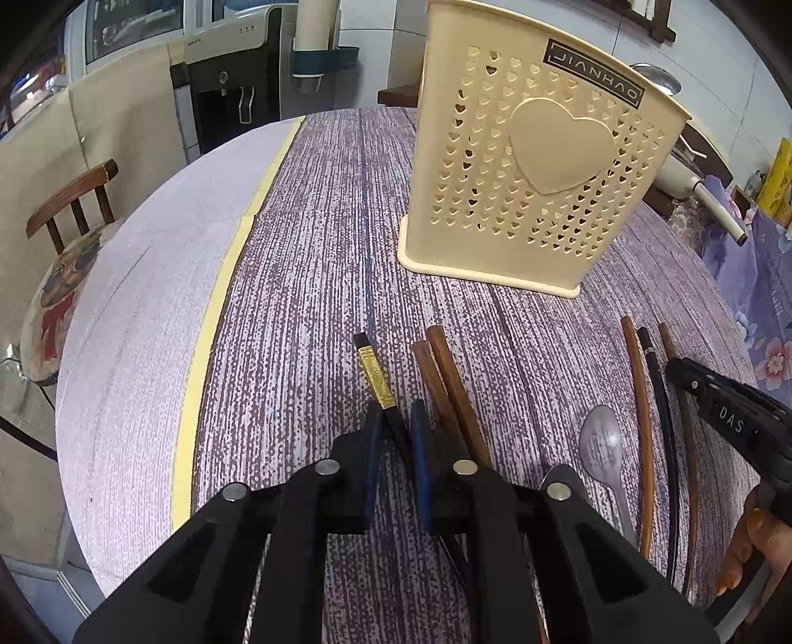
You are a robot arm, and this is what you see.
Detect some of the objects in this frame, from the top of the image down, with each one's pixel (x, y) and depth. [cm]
1. cream plastic basket: [536, 145]; 10.9 cm
2. brown wooden chopstick: [421, 351]; 14.4 cm
3. brown wooden chopstick: [457, 393]; 13.4 cm
4. metal spoon: [601, 449]; 11.5 cm
5. metal spoon: [563, 473]; 10.2 cm

